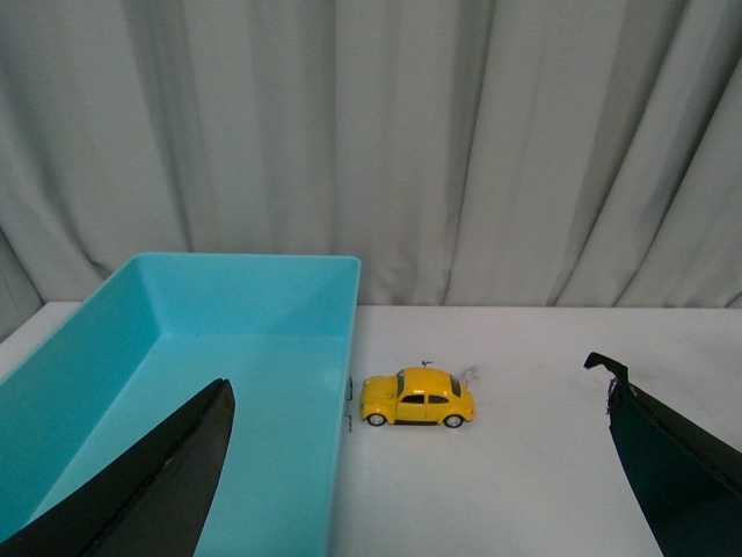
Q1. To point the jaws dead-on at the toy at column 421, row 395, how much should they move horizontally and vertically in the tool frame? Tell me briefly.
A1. The gripper should go 3.6 cm right and 21.9 cm down.

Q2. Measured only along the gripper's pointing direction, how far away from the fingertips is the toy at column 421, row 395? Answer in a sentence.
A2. The forward offset of the toy at column 421, row 395 from the gripper's fingertips along the gripper's axis is 22.8 cm.

